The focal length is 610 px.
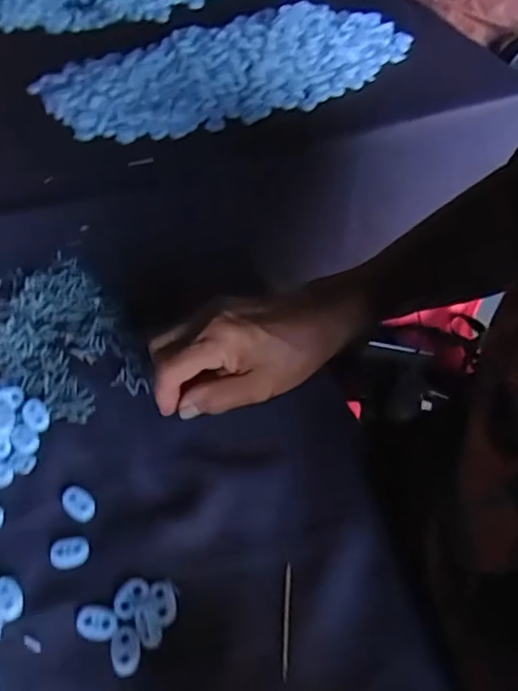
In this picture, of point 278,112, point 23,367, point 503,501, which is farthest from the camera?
point 278,112

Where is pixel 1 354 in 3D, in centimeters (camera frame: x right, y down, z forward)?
(-19.2, 0.7, 44.1)

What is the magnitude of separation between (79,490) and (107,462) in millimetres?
26

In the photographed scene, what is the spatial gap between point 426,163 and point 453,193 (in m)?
0.056

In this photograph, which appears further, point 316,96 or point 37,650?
point 316,96

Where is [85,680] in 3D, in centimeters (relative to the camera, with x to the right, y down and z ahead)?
(-9.0, 17.3, 31.1)

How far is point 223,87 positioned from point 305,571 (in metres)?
0.545

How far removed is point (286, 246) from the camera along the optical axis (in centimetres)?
72.8

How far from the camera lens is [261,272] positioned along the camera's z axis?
2.427ft

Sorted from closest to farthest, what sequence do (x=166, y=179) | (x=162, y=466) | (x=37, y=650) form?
(x=37, y=650) < (x=162, y=466) < (x=166, y=179)

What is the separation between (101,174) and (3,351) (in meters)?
0.241

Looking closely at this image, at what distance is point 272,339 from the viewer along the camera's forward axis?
0.356 meters

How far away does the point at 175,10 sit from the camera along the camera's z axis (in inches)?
33.93

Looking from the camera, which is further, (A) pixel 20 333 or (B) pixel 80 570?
(A) pixel 20 333

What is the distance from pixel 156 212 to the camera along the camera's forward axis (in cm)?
63.7

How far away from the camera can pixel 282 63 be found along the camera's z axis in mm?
710

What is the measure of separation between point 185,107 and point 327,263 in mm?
249

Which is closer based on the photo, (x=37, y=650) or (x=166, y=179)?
(x=37, y=650)

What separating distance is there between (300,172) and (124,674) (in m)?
0.514

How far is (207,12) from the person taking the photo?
0.865 metres

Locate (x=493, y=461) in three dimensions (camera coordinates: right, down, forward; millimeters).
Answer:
(103, 51, 272)

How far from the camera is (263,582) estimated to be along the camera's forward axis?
0.349 metres

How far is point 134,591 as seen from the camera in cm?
33.7
